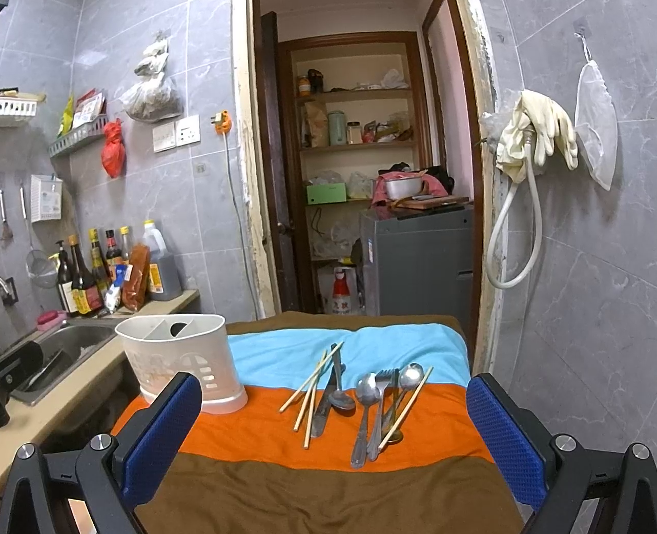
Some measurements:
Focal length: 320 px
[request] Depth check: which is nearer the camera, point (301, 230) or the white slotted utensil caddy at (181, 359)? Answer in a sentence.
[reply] Between point (301, 230) and the white slotted utensil caddy at (181, 359), the one that comes first in depth is the white slotted utensil caddy at (181, 359).
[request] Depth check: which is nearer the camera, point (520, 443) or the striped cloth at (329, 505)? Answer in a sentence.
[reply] Between point (520, 443) and the striped cloth at (329, 505), the one that comes first in depth is point (520, 443).
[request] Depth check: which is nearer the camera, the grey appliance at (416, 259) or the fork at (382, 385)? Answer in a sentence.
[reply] Between the grey appliance at (416, 259) and the fork at (382, 385), the one that comes first in depth is the fork.
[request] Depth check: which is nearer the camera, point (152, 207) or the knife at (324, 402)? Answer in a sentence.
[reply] Between point (152, 207) and the knife at (324, 402), the one that comes first in depth is the knife at (324, 402).
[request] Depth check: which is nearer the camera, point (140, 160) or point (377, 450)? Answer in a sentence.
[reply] Between point (140, 160) and point (377, 450), the one that comes first in depth is point (377, 450).
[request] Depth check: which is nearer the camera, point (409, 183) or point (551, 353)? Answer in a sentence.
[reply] Between point (409, 183) and point (551, 353), the one that comes first in depth is point (551, 353).
